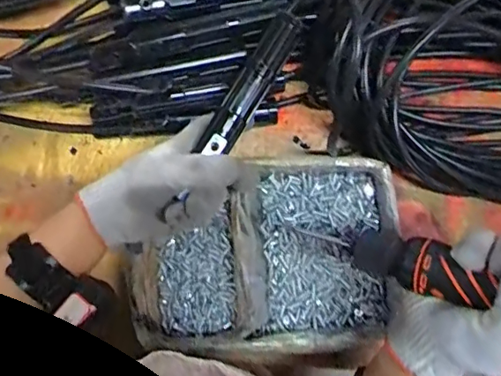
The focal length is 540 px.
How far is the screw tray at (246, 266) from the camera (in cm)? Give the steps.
Endpoints: (128, 282), (382, 282)
Actual size ≈ 24.8 cm
Apparent size = 382 − 128 = 254 px
Depth = focal length × actual size / apparent size = 540 × 24.8 / 254 = 52.7 cm
